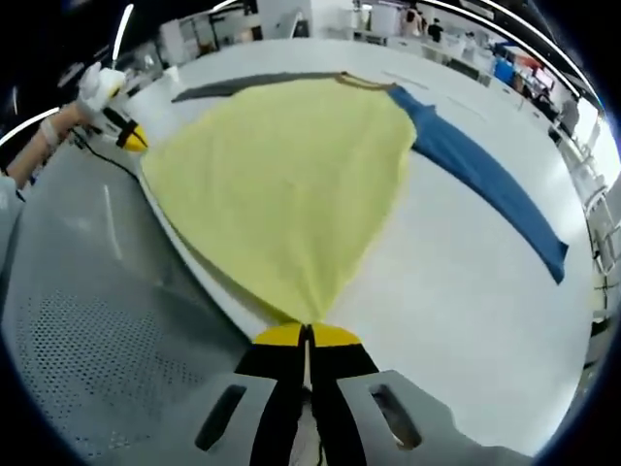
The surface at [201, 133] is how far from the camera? The surface at [201, 133] sits about 262 millimeters away.
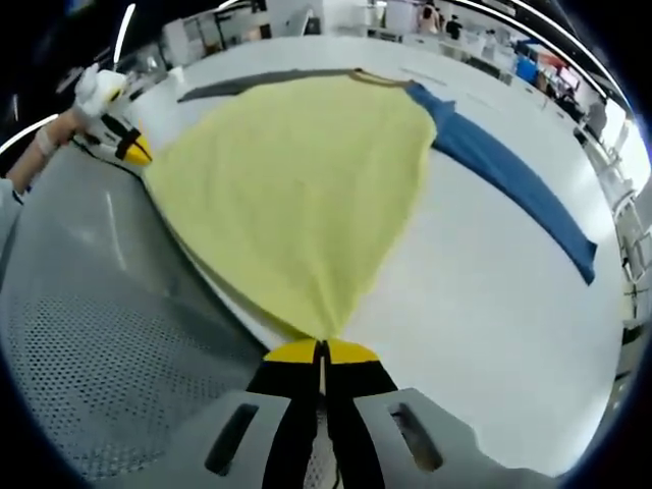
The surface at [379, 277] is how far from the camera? The surface at [379, 277] sits about 137 millimeters away.
